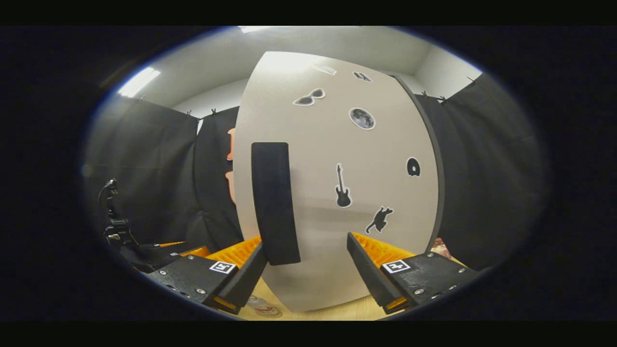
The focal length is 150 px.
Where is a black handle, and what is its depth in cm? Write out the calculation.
Position in the image: (274, 202)
Edges: (254, 205), (292, 201)
Span in the image = √((292 − 254)² + (205 − 201)²) = 38 px
True span ≈ 3.3 cm
Depth = focal length × true span / span in the image = 150 × 3.3 / 38 = 13.0 cm
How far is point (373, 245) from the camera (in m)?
0.11
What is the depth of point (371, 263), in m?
0.08
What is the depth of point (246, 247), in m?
0.11
